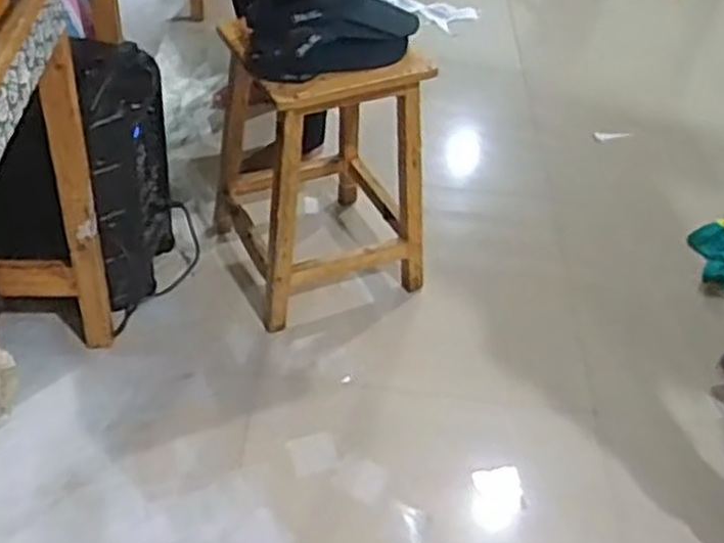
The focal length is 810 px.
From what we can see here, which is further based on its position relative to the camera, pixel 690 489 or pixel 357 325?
pixel 357 325

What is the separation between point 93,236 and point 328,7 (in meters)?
0.529

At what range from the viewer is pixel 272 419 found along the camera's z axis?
1476mm

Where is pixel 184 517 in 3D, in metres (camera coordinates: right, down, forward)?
(-0.276, 0.374, 1.298)

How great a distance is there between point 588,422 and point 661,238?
52.8 cm

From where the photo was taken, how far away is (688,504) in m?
1.353

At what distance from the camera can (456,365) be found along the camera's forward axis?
149.4cm

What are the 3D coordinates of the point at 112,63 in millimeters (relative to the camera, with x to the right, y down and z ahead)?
(-423, -352, 1327)

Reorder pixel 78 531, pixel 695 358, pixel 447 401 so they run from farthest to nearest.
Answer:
pixel 695 358 → pixel 447 401 → pixel 78 531

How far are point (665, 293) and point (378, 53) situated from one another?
851mm

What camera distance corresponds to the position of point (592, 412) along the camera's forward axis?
147.9cm

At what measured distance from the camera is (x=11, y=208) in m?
1.313

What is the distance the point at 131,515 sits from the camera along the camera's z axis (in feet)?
4.212

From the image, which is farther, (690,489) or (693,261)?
(693,261)

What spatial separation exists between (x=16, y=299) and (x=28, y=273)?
50 mm

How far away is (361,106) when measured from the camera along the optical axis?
64.65 inches

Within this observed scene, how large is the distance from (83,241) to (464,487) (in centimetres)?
73.3

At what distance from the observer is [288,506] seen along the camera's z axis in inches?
51.71

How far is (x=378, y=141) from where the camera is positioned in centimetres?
166.1

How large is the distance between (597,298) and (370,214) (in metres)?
0.530

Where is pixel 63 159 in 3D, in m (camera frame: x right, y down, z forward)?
(-0.442, -0.167, 1.171)

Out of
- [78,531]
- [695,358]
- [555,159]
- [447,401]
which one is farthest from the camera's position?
[555,159]

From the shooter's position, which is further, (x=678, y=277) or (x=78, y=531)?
(x=678, y=277)
